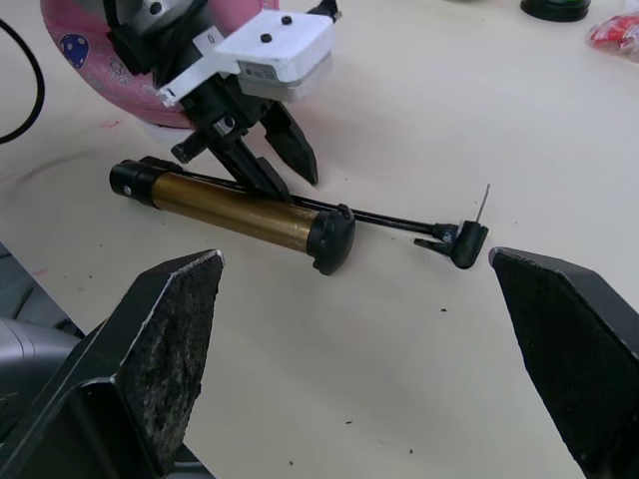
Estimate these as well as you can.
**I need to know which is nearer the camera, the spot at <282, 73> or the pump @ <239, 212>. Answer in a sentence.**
It's the spot at <282, 73>.

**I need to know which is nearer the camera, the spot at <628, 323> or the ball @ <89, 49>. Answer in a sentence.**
It's the spot at <628, 323>.

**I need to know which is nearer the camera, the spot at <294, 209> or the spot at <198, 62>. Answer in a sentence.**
It's the spot at <198, 62>.

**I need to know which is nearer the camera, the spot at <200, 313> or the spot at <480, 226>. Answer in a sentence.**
It's the spot at <200, 313>.

